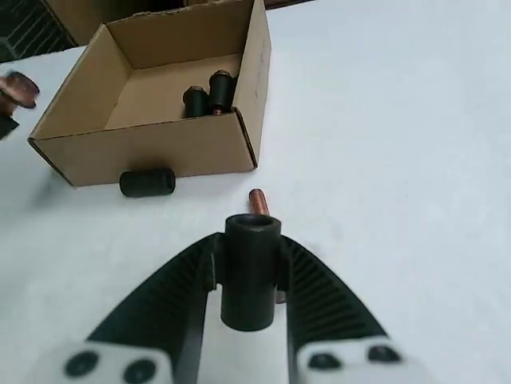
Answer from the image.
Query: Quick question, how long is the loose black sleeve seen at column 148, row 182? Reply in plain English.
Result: 0.038 metres, roughly.
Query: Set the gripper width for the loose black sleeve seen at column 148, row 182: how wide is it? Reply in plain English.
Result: 0.020 metres
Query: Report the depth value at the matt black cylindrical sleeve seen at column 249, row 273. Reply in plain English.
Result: Estimated at 0.124 metres.
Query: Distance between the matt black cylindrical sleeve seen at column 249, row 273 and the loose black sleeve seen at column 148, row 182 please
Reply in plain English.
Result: Looks like 0.145 metres.
